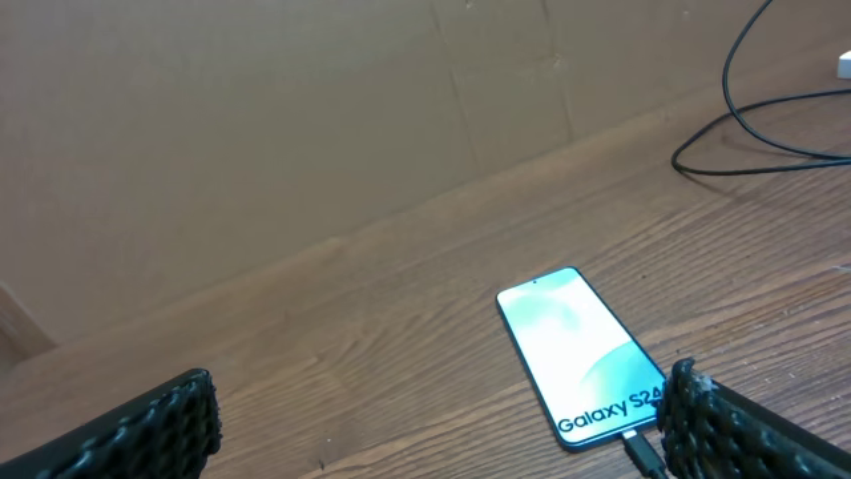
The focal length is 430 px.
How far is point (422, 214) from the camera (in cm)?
59.3
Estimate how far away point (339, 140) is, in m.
0.58
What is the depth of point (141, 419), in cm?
7.0
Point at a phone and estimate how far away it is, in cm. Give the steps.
Position in the image: (599, 379)
Opposite edges: (531, 378), (629, 333)
Apparent size = √((629 - 531)² + (378 - 333)²) = 108 px
Actual size ≈ 7.5 cm
Depth = focal length × actual size / apparent size = 430 × 7.5 / 108 = 29.9 cm
